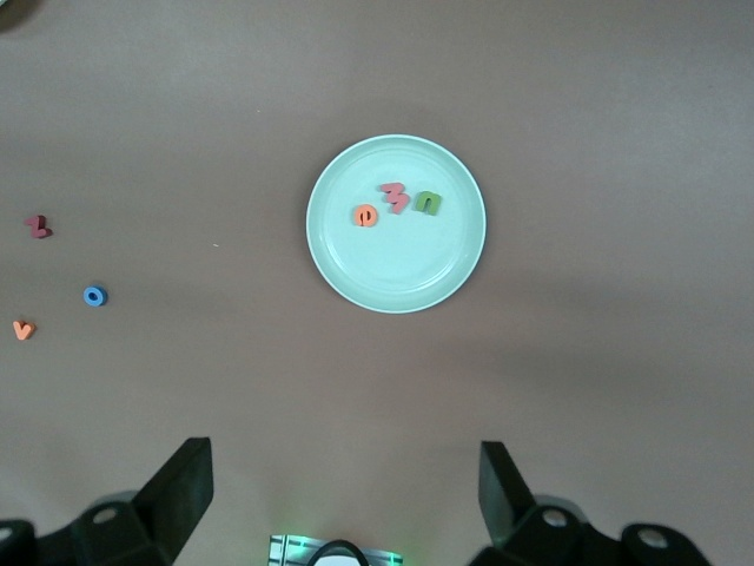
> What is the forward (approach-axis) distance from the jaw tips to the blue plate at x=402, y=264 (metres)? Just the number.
0.378
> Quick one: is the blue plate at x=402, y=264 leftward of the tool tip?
no
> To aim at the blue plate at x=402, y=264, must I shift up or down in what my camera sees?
up
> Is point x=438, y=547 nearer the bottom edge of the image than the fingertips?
yes
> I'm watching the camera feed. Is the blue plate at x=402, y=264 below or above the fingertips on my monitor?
above
